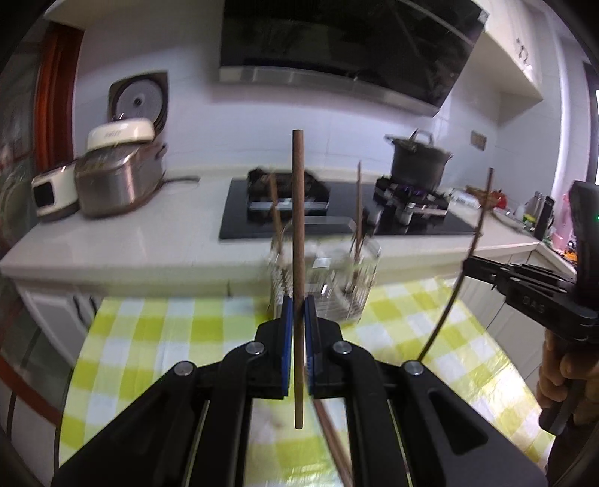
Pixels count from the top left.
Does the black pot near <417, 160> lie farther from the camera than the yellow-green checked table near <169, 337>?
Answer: Yes
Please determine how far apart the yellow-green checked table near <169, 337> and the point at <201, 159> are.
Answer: I get 70.1 centimeters.
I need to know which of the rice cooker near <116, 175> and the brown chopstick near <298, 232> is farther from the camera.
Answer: The rice cooker.
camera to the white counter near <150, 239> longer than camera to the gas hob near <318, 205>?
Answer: No
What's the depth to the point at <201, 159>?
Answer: About 79.7 centimeters from the camera.
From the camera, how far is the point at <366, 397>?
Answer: About 5.2 centimeters from the camera.
